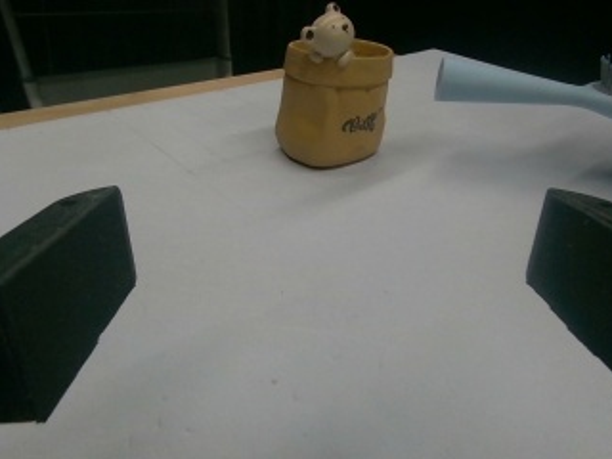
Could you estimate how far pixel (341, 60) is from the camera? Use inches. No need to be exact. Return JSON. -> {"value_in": 10}
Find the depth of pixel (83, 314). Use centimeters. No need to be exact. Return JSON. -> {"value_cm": 7}
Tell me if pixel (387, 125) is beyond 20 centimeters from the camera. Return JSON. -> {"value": true}
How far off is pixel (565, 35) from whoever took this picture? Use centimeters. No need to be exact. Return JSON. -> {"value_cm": 70}
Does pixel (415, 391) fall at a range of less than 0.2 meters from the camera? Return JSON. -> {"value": true}
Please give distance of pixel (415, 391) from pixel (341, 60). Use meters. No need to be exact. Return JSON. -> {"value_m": 0.20}
